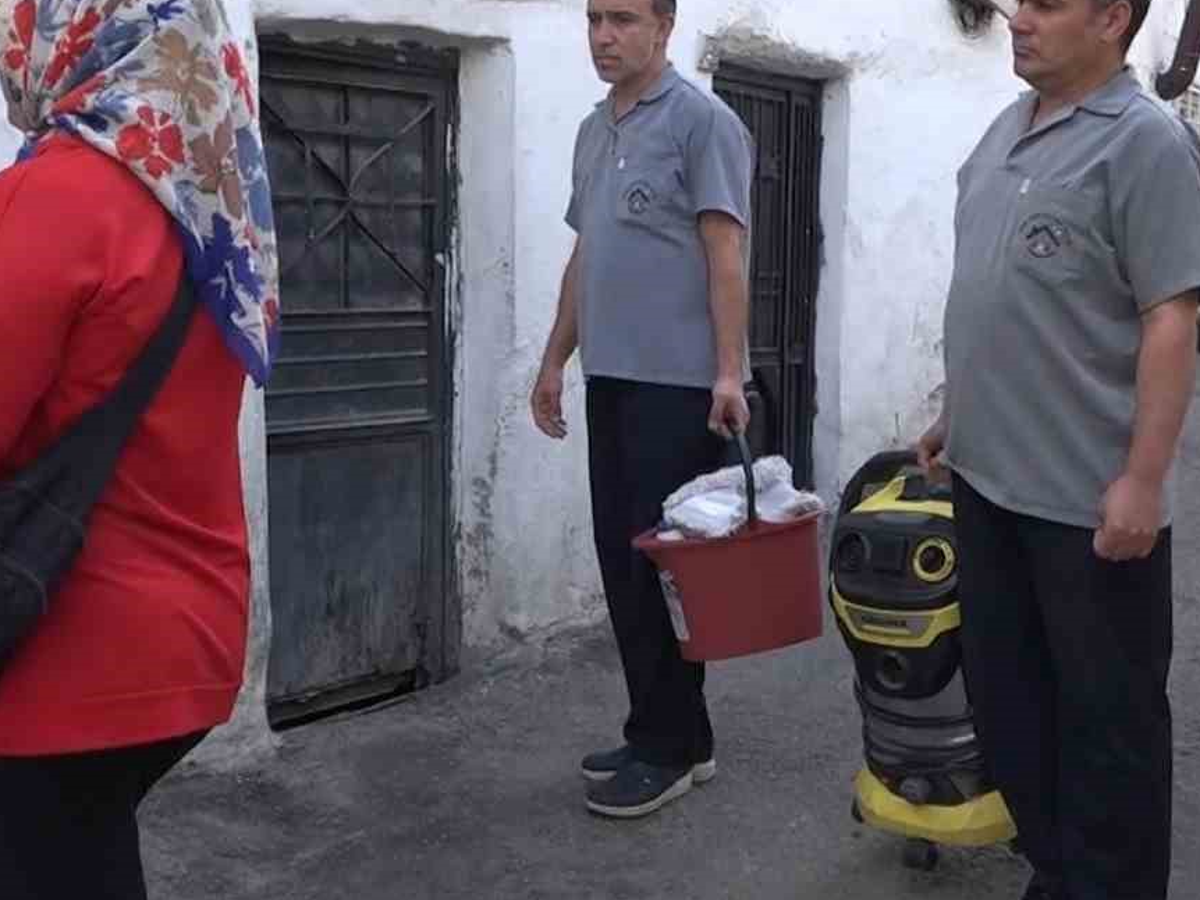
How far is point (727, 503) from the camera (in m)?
3.828
